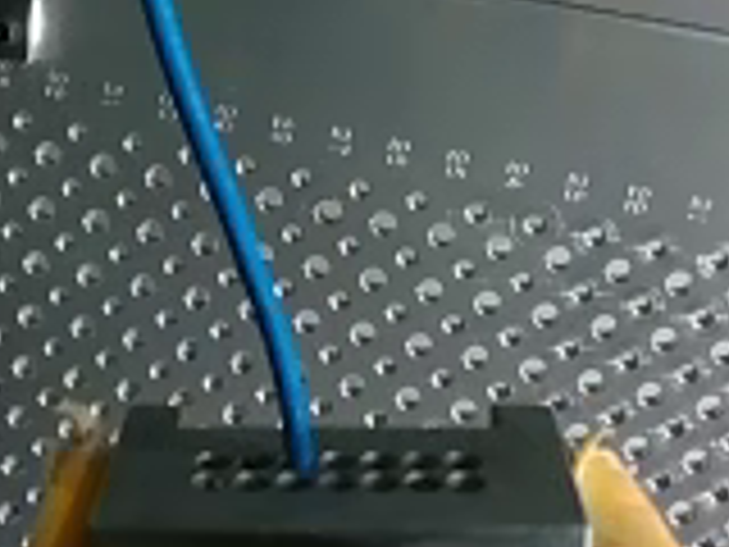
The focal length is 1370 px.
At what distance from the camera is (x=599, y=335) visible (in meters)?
0.466

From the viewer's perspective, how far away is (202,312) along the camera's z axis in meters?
0.481

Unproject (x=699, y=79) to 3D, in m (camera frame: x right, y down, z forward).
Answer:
(0.106, -0.061, 0.439)

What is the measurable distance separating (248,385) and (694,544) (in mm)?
166

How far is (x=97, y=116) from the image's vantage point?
46.8cm

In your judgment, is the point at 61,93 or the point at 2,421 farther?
the point at 2,421

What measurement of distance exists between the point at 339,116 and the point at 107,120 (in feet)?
0.264

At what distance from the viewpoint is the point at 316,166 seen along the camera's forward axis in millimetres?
463

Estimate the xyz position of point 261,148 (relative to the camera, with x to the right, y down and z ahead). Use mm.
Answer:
(-35, -42, 463)

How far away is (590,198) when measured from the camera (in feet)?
1.488

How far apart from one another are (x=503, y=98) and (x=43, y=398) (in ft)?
0.655

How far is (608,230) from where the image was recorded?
456mm

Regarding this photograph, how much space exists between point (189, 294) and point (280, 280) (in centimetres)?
3.4

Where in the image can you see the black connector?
(339, 512)

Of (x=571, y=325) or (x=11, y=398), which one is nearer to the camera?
(x=571, y=325)

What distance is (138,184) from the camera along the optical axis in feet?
1.549

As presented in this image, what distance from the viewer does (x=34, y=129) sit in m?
0.472
